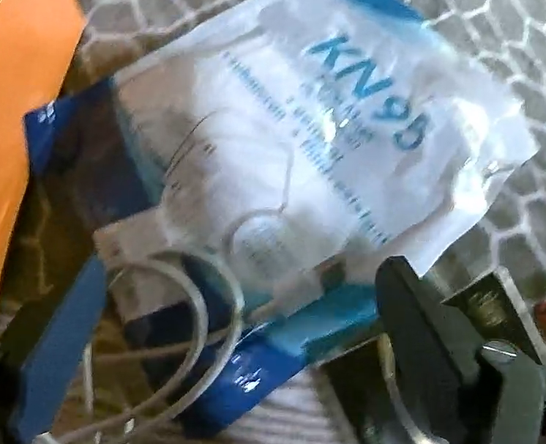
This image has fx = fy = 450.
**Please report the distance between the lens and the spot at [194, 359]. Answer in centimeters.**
15.7 cm.

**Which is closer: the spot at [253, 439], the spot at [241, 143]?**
The spot at [253, 439].

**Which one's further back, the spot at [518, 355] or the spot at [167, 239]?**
The spot at [167, 239].

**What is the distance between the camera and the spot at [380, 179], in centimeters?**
18.5 cm.

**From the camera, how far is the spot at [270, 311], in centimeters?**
16.4 cm.

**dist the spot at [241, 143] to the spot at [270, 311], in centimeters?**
7.2 cm.

